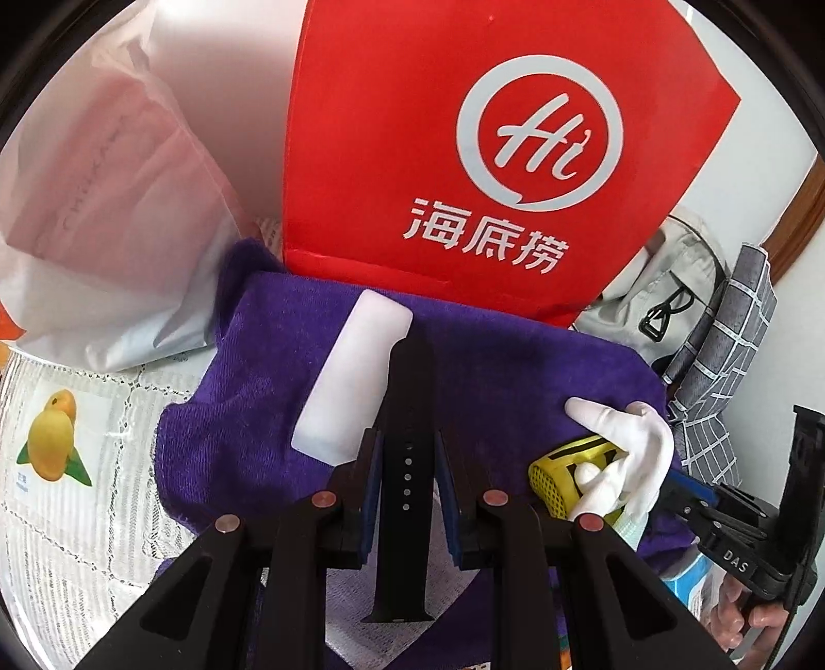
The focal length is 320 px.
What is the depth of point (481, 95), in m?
0.093
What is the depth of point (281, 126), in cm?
17.6
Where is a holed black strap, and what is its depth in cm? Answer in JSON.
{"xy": [405, 464], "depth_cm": 11.5}
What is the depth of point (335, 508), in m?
0.073
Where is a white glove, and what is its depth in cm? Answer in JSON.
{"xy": [629, 454], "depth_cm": 15.1}
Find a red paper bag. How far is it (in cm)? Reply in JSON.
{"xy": [464, 155], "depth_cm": 11.9}
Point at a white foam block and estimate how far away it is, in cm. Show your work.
Position in the image: (356, 382)
Endpoints: (323, 365), (385, 394)
Size in the image = sqrt((385 - 323)**2 + (394 - 365)**2) = 68 px
True size ~ 3.0 cm
Depth = focal length * true size / size in the image = 320 * 3.0 / 68 = 14.1 cm
